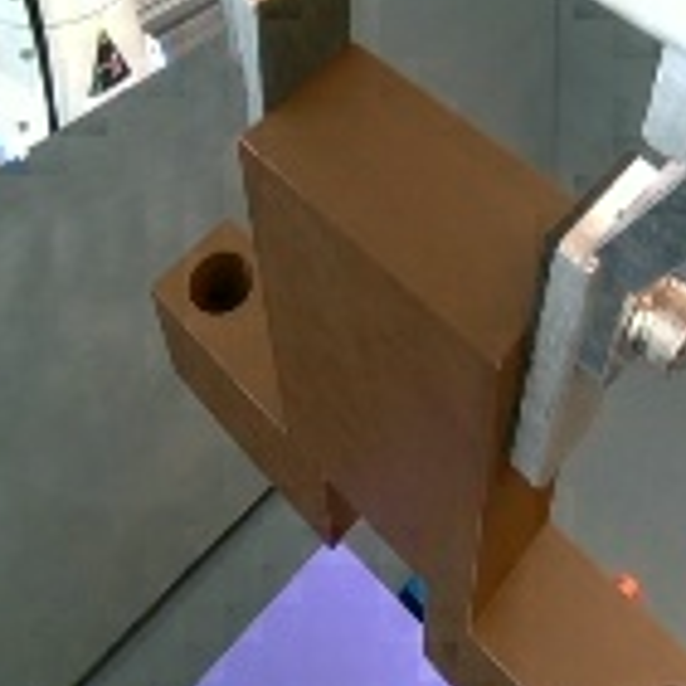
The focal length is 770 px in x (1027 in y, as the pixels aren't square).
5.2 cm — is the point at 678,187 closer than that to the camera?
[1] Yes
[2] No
[2] No
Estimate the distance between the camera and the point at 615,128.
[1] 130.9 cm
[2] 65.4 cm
[2] 65.4 cm
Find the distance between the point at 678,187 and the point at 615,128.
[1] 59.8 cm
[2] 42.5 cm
[1] 59.8 cm
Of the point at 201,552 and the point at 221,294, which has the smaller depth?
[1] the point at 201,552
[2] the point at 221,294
[2] the point at 221,294
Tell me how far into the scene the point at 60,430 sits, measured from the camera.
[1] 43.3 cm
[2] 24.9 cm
[1] 43.3 cm
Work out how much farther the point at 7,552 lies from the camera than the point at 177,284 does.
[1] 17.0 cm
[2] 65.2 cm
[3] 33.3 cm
[1] 17.0 cm
